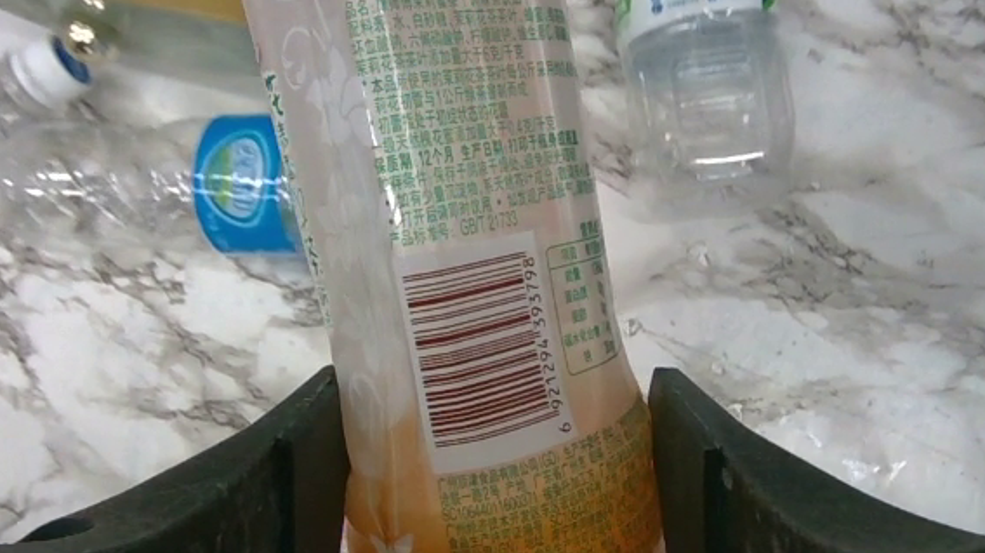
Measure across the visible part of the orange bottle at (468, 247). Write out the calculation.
True size ≈ 4.7 cm
Edges: (317, 279), (599, 221)
Size in pixels = sqrt((599 - 317)^2 + (279 - 221)^2) = 288 px
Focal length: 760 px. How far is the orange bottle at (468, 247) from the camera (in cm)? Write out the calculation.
Depth = focal length * true size / size in pixels = 760 * 4.7 / 288 = 12.4 cm
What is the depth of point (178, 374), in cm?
37.2
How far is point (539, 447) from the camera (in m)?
0.114
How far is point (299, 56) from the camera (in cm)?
11.6
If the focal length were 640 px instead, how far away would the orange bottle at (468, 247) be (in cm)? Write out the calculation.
Depth = focal length * true size / size in pixels = 640 * 4.7 / 288 = 10.4 cm
